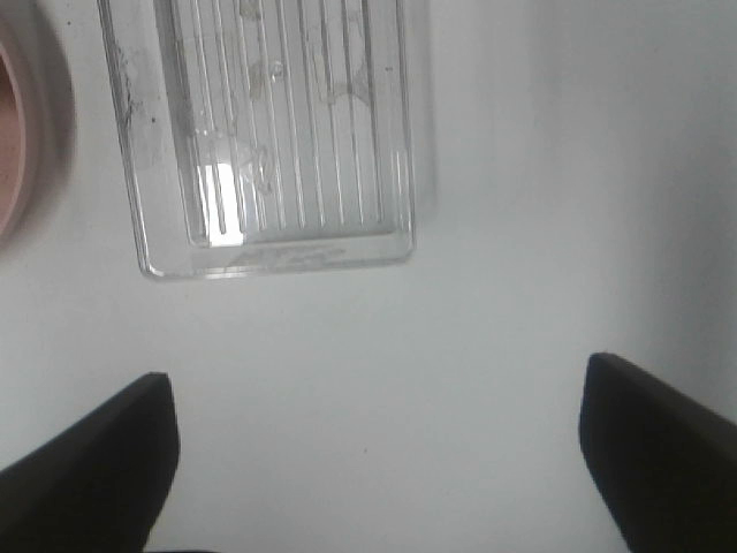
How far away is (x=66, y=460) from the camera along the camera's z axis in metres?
0.08

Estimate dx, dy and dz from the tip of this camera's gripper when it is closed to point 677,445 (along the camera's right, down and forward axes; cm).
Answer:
(4.6, -0.3, -3.3)

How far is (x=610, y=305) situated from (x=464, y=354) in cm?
8.7

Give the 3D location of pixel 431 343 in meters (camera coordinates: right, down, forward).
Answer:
(0.037, 0.052, 0.336)

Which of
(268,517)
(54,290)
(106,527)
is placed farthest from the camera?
(268,517)

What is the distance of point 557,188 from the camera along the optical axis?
12.54 inches

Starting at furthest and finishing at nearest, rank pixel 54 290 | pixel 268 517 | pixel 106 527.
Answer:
pixel 268 517 → pixel 54 290 → pixel 106 527

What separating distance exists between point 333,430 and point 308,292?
0.282 feet

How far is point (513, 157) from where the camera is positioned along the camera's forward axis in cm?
31.6

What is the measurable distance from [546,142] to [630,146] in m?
0.04

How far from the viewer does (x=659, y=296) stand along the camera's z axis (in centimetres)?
32.9

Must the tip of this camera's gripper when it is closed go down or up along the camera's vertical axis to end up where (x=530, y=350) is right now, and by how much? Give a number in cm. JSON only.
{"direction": "down", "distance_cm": 2.4}

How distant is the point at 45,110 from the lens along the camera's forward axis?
312 mm

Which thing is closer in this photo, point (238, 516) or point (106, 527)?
point (106, 527)

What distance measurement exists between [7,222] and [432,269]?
0.23m

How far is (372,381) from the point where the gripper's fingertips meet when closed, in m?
0.22

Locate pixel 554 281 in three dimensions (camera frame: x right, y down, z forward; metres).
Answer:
(0.106, 0.015, 0.328)

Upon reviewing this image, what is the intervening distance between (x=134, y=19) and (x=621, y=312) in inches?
12.22

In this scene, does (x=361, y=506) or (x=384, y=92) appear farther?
(x=361, y=506)

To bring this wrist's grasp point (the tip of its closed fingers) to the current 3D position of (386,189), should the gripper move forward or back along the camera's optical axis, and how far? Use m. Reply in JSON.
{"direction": "forward", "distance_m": 0.199}

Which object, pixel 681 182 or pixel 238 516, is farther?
pixel 238 516

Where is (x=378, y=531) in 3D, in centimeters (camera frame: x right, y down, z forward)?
(0.6, 17.0, 35.7)

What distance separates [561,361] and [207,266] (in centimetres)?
21.1

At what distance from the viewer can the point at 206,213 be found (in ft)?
1.06

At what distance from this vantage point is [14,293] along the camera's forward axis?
1.096 ft

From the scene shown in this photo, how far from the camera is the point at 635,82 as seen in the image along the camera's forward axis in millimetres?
308

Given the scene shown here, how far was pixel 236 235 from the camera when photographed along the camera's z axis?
32.6cm
